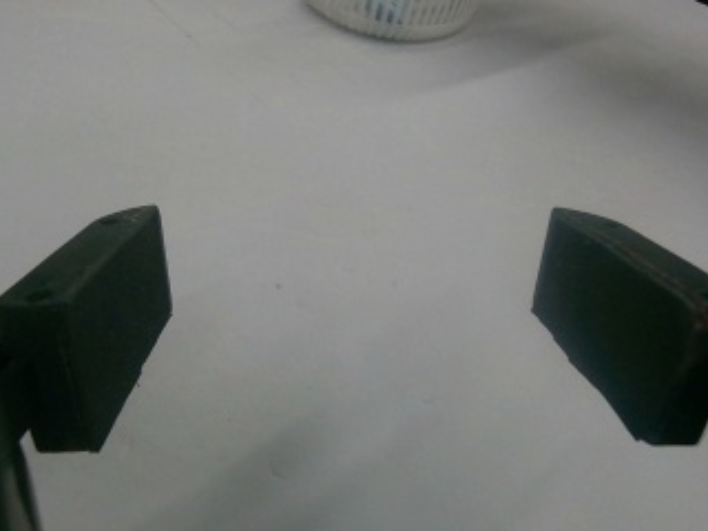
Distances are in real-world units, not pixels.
Based on this photo, what's the distance between the spot at pixel (x=556, y=443) and the spot at pixel (x=237, y=472)? Roughly is fine.
0.10 m
How much further from the camera does the spot at pixel (x=244, y=295) appear to be than the spot at pixel (x=237, y=472)? Roughly is fine.
0.04 m
Give me the range from the camera to the spot at pixel (x=620, y=271). Roughly is fine.
0.08 m
Depth estimate for the spot at pixel (x=629, y=474), please. Roughly is fine.
0.15 m
whether the spot at pixel (x=556, y=443) is farther from the viewer than the spot at pixel (x=109, y=186)
No
Based on this photo, what's the distance between the spot at pixel (x=125, y=237) and the spot at pixel (x=244, y=295)? Roughly is fine.
0.08 m
please estimate depth for the spot at pixel (x=125, y=237)
Roughly is fine.
0.08 m
